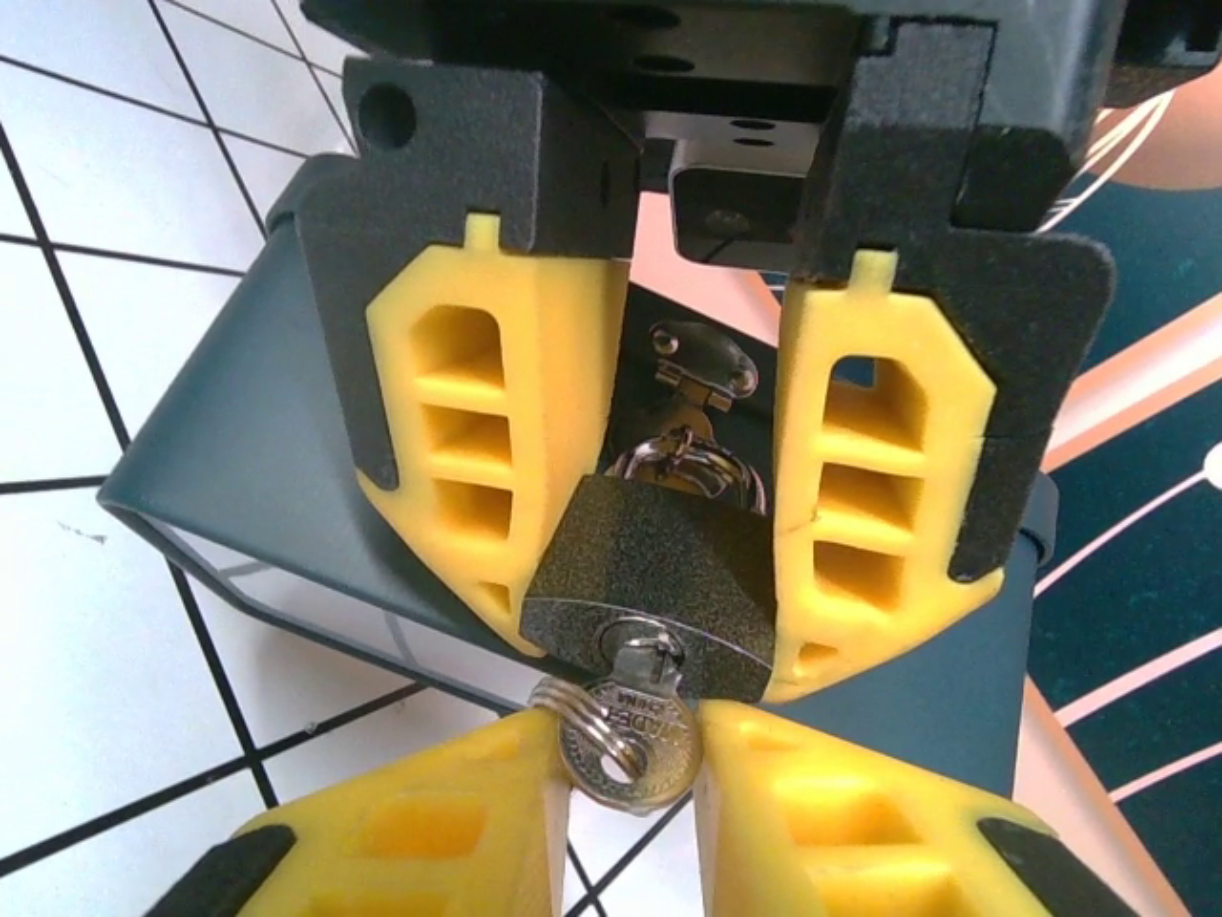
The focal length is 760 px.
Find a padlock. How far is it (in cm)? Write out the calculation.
Pixel: (648, 575)
Opposite edges: (542, 559), (775, 614)
Span in pixels = sqrt((775 - 542)^2 + (614 - 559)^2) = 239 px
Physical span ≈ 3.1 cm
Distance from the camera = focal length * physical span / span in pixels = 760 * 3.1 / 239 = 9.9 cm
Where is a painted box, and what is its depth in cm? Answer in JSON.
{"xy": [231, 461], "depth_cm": 12.0}
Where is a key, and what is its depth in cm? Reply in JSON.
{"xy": [629, 734], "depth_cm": 8.7}
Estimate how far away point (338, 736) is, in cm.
24.9
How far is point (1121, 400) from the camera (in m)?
0.473
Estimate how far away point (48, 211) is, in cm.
27.9
